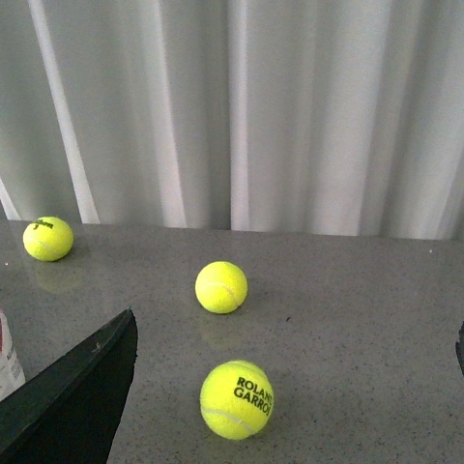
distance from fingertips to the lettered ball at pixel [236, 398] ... 24.7 cm.
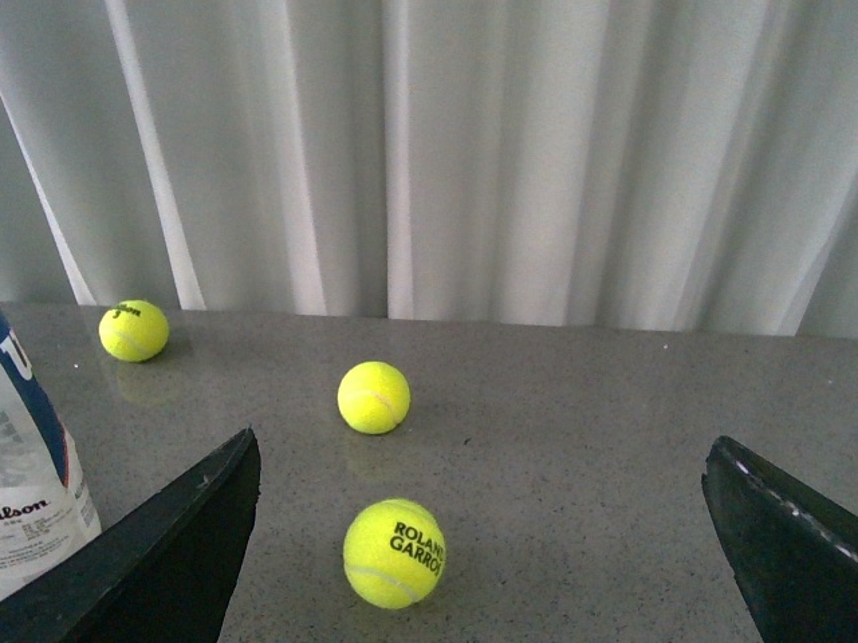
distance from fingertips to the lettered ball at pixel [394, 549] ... 24.6 cm.
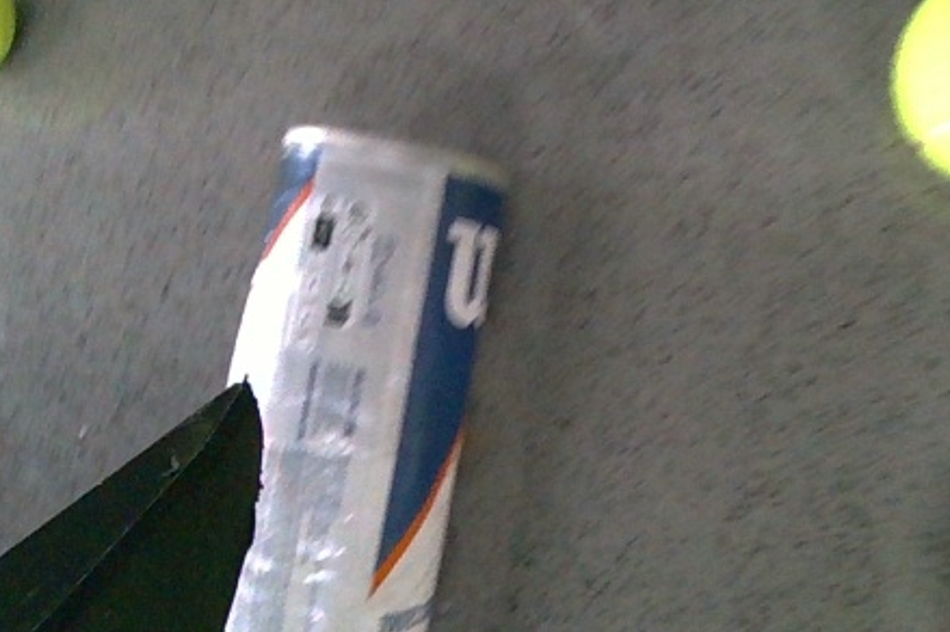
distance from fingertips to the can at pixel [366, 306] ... 15.4 cm.
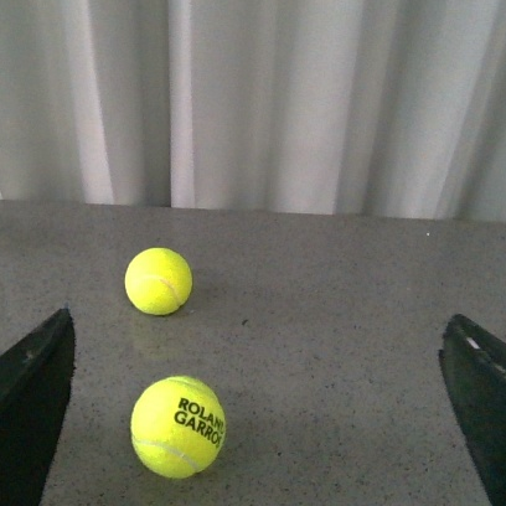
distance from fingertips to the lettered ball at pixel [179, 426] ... 24.6 cm.
